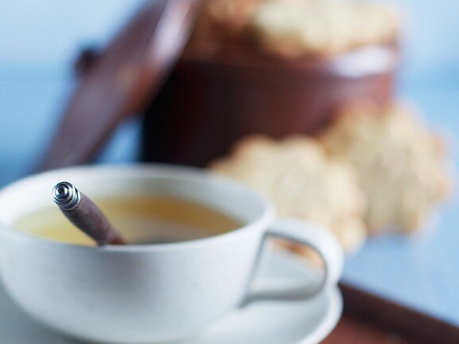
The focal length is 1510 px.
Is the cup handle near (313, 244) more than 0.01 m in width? Yes
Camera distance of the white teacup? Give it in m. 0.492 m
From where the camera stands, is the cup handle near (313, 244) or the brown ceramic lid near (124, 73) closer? The cup handle
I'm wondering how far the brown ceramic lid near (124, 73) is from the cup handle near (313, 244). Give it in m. 0.180 m
